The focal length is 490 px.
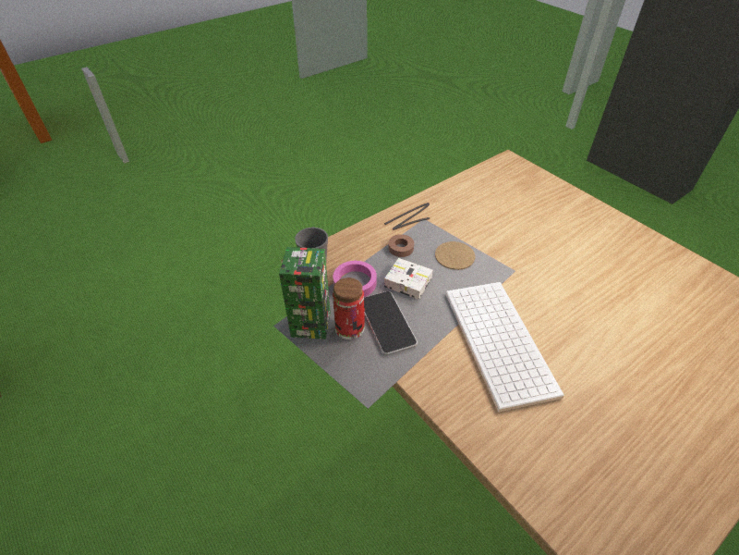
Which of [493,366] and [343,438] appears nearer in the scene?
[493,366]

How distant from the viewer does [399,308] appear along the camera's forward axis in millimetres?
1078

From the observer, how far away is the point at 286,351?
210.9 cm

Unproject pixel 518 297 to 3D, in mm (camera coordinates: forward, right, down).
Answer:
(1113, 337, 45)

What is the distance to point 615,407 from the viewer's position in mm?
920

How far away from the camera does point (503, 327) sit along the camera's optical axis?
1.029 m

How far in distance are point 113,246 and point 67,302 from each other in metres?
0.397

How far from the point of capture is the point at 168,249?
100.77 inches

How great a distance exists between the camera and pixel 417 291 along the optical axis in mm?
1091

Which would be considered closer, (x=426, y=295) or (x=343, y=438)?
(x=426, y=295)

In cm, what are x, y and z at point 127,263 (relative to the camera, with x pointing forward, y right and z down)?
(248.8, -122.3, -7.2)

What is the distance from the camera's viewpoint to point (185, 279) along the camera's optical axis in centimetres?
240.6

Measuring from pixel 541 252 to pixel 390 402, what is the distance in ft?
3.184

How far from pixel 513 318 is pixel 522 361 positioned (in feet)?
0.348

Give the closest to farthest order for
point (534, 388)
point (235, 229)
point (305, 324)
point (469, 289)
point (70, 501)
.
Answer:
point (534, 388), point (305, 324), point (469, 289), point (70, 501), point (235, 229)

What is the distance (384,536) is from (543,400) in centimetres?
95.2

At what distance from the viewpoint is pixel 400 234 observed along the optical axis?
1.234 m

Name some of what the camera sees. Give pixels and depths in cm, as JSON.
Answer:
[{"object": "jar", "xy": [348, 308], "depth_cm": 95.1}, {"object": "coaster", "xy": [454, 255], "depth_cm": 120.1}, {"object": "keyboard", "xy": [502, 348], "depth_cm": 99.3}]
